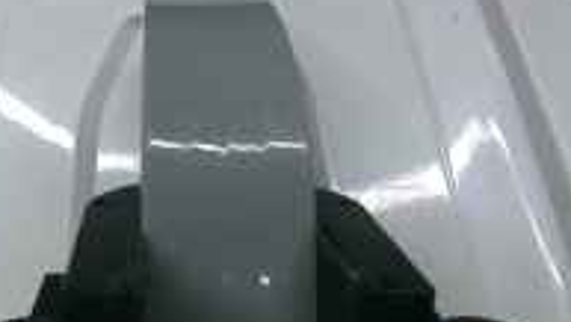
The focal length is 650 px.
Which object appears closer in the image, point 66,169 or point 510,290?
point 510,290

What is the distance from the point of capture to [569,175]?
4.84 inches

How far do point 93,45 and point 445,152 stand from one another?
8.9 centimetres

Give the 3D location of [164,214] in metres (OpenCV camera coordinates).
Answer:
(-0.016, 0.007, 0.083)

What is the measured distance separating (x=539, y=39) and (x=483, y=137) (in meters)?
0.025

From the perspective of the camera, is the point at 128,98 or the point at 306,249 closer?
the point at 306,249

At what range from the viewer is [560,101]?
13.4 cm

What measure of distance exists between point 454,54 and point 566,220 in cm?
5.0

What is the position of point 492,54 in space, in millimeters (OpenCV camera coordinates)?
(44, -23, 154)

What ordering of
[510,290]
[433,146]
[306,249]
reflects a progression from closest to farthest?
[306,249]
[510,290]
[433,146]

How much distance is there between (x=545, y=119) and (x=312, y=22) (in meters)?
0.062

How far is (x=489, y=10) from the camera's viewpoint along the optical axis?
160 mm

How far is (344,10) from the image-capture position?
0.561 ft

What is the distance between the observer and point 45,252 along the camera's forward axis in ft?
0.417

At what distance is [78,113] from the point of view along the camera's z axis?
0.500 ft

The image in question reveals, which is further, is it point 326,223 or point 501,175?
point 501,175

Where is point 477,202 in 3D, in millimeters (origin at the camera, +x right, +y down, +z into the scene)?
(35, 8, 128)

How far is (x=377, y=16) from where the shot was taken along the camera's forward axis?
0.170 meters

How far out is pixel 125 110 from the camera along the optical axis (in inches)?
5.99

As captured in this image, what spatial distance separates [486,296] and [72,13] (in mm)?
122

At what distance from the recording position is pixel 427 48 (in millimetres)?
159

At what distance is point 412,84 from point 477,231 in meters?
0.043

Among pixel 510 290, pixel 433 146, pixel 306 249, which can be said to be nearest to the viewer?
pixel 306 249
